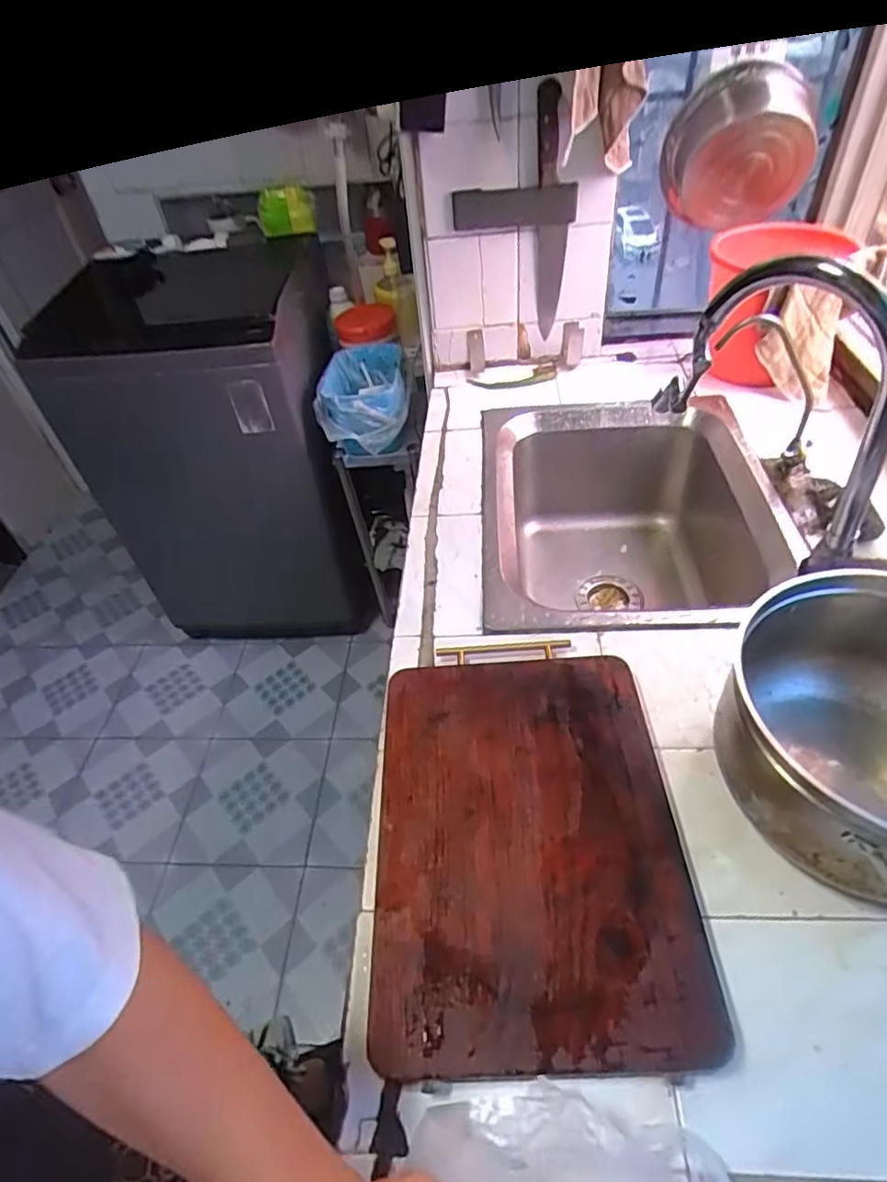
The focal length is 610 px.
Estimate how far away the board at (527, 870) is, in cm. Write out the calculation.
Opposite edges: (551, 658), (549, 1077)
Real size: about 36.5 cm
Apparent size = sqrt((551 - 549)^2 + (1077 - 658)^2) = 419 px
Distance from the camera = focal length * real size / apparent size = 610 * 36.5 / 419 = 53.1 cm
